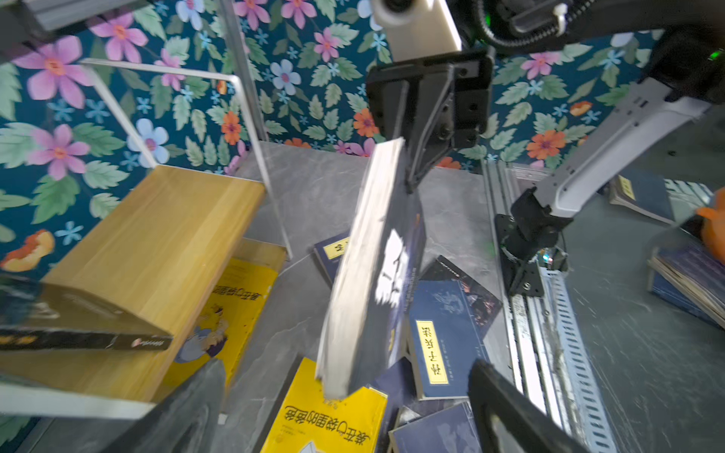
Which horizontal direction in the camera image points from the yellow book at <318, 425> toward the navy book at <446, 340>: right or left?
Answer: Right.
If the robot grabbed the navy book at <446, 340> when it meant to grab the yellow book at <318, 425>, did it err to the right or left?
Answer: Right.
